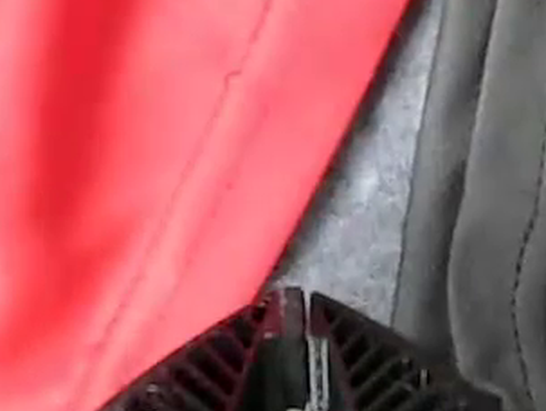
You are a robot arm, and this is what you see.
Comparing how far the spot at pixel (105, 301) and the red shirt @ (53, 27) are from the camera, the farther is the spot at pixel (105, 301).
In this image, the depth of the spot at pixel (96, 321) is roughly 4.9 inches.
The spot at pixel (200, 154) appears at a camera distance of 4.6 inches.
